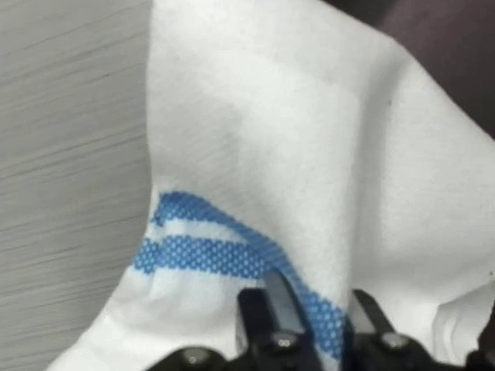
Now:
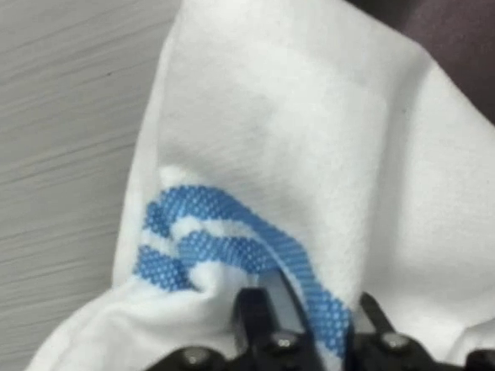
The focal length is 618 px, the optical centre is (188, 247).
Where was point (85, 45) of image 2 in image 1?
[85, 48]
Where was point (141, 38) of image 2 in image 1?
[137, 41]
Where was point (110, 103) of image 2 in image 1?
[109, 101]
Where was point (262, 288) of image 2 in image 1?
moved
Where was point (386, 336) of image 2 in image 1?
on the gripper
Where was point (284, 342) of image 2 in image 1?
on the gripper
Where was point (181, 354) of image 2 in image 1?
on the gripper
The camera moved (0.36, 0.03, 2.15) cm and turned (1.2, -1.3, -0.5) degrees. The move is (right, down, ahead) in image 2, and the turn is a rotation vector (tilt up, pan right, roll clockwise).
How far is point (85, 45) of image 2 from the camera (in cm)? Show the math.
Match in image 1: (85, 48)
Lens distortion: small
Corrected for the turn = (85, 48) rotated by (-1.2, 1.3, 0.5) degrees = (102, 62)
Disparity in x = 102 - 85 = 17 px
Pixels from centre = 102 - 188 = -86 px
Depth = (focal length * move right - pixels from centre * move ahead) / disparity = (618 * 0.36 - (-86) * 2.15) / 17 = (222.48 - (-184.9)) / 17 = 407.38 / 17 = 24.0 cm
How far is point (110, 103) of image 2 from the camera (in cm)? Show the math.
Match in image 1: (109, 101)
Lens distortion: small
Corrected for the turn = (109, 101) rotated by (-1.2, 1.3, 0.5) degrees = (125, 114)
Disparity in x = 125 - 110 = 15 px
Pixels from centre = 125 - 188 = -63 px
Depth = (focal length * move right - pixels from centre * move ahead) / disparity = (618 * 0.36 - (-63) * 2.15) / 15 = (222.48 - (-135.45)) / 15 = 357.93 / 15 = 23.9 cm
